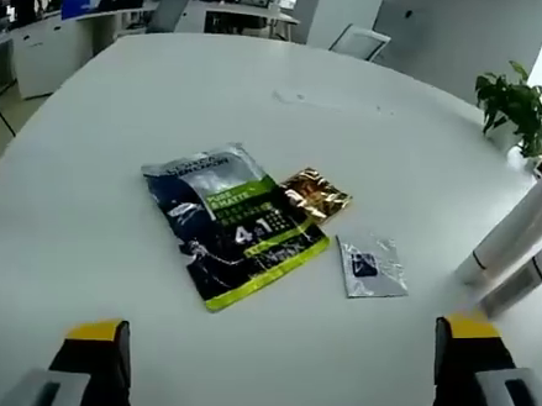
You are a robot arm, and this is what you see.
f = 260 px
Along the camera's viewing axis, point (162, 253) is 7 inches out.
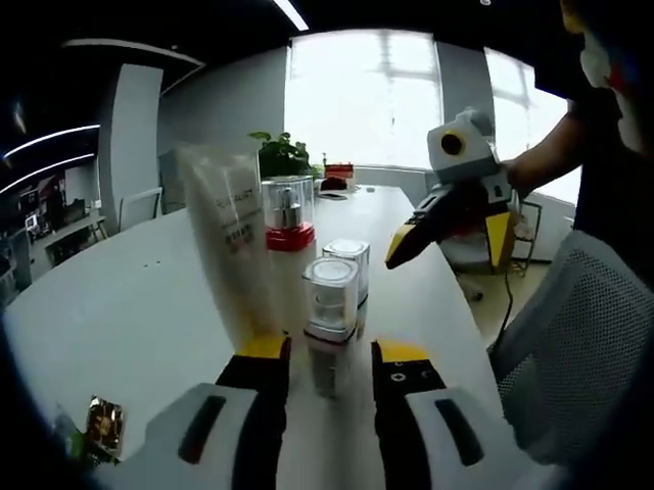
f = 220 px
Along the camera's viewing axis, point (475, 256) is 51 inches out.
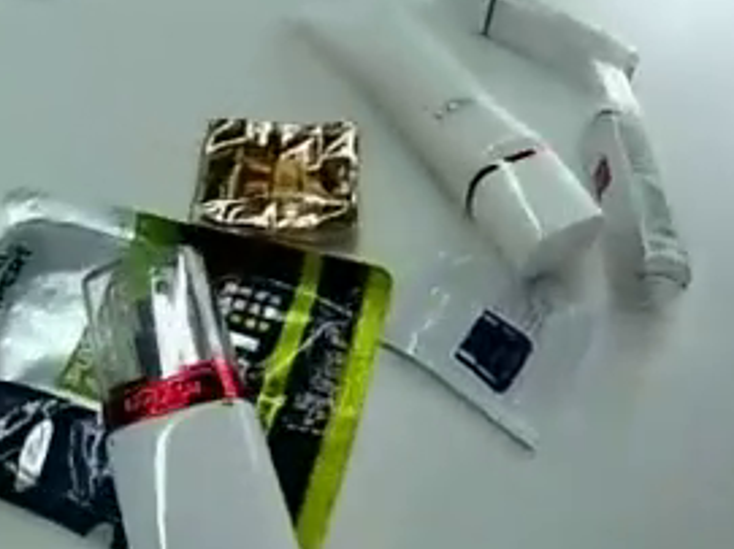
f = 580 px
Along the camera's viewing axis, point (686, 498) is 7 inches out.
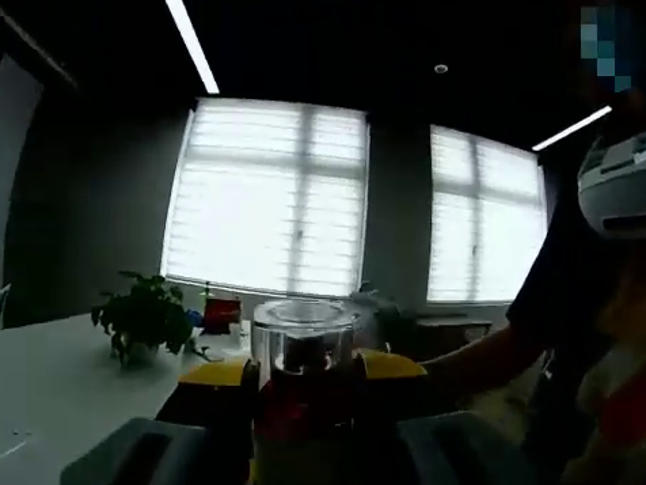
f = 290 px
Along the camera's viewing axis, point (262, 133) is 101 inches out.
